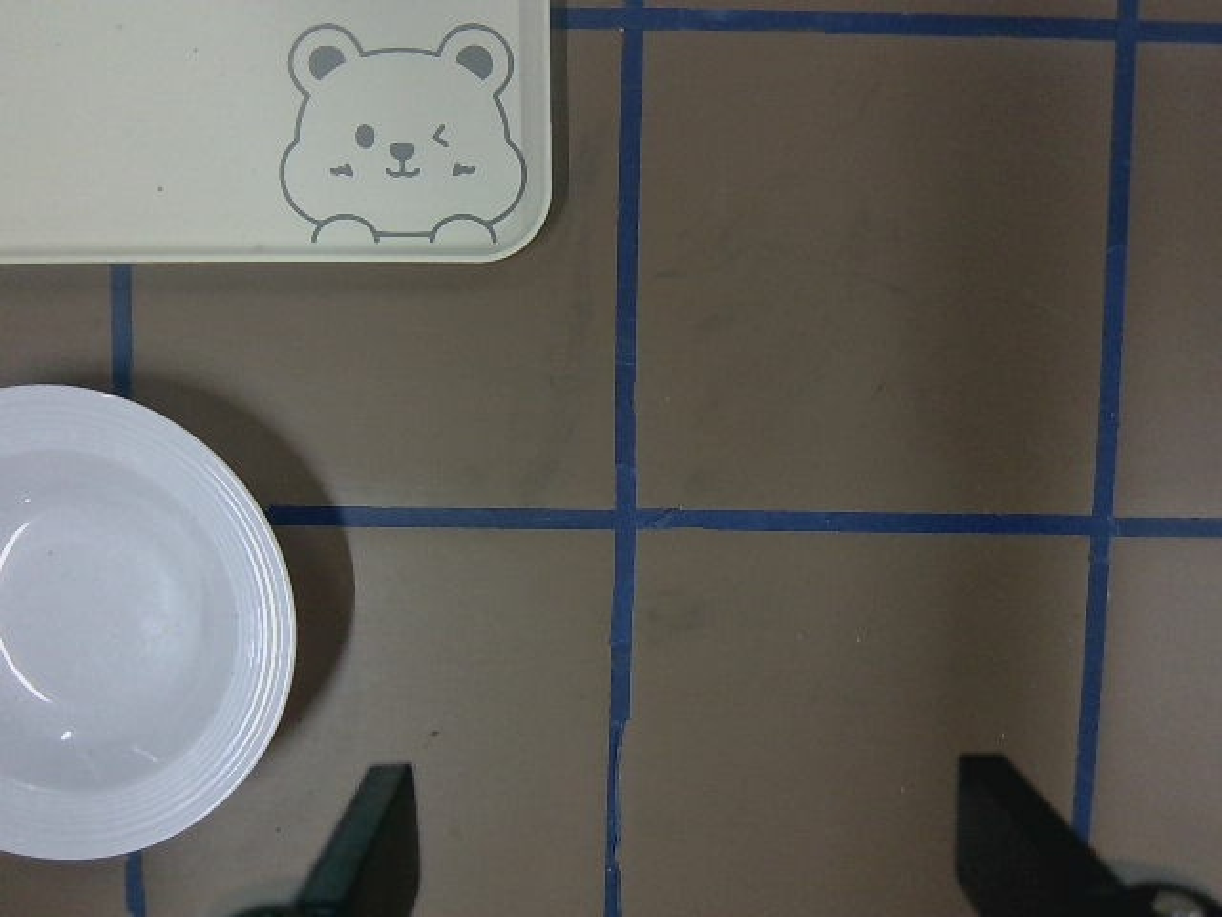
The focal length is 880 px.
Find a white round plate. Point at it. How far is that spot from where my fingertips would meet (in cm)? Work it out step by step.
Where the fingertips would meet: at (682, 784), depth ~ 16.0 cm
White round plate: at (149, 631), depth ~ 42.5 cm
Forward = object depth - fingertip depth = 42.5 - 16.0 = 26.5 cm
Right of the fingertips ~ -23.9 cm
Down from the fingertips ~ 2.6 cm
Straight-line distance = sqrt(forward**2 + right**2 + down**2) = sqrt(26.5**2 + (-23.9)**2 + 2.6**2) = 35.8 cm
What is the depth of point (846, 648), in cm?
43.8
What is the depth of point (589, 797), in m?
0.442
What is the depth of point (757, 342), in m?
0.426
